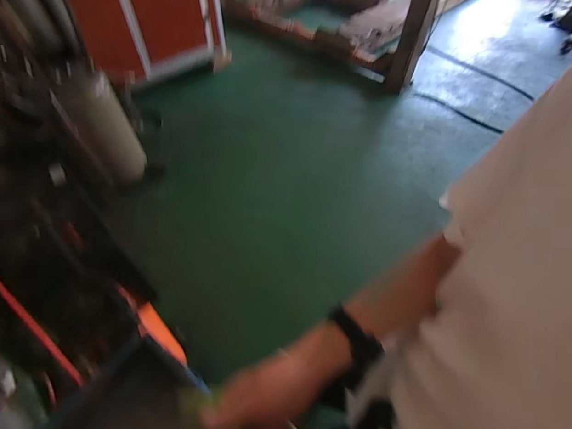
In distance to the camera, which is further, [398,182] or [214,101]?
[214,101]

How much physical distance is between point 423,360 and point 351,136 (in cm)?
198.1

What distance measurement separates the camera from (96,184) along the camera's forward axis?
147.0cm

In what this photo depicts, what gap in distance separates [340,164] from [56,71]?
159.3 cm

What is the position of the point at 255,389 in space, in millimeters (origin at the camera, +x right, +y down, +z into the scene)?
(-33, 189, 318)

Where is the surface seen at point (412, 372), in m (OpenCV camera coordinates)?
(0.136, 0.169, 0.315)

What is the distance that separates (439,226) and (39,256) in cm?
192.6

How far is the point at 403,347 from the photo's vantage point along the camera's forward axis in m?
0.363

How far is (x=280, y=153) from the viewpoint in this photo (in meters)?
2.082

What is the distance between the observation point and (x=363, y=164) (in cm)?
203.9

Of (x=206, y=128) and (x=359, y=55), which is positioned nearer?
(x=206, y=128)

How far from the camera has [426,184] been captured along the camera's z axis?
1951 millimetres

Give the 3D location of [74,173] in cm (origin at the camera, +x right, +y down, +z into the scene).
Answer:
(-99.1, -19.4, 137.7)

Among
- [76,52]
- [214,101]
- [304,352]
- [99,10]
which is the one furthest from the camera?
[214,101]

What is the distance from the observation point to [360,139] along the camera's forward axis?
6.867 feet

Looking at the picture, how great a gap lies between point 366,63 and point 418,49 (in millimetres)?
398

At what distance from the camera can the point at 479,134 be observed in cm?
205.3

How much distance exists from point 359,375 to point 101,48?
2.381m

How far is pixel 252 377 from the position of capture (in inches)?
12.87

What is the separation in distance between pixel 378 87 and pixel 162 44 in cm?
173.4

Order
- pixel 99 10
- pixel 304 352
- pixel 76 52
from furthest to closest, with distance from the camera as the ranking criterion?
pixel 99 10 → pixel 76 52 → pixel 304 352

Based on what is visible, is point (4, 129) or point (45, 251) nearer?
point (45, 251)

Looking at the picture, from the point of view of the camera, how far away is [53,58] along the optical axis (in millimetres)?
1212
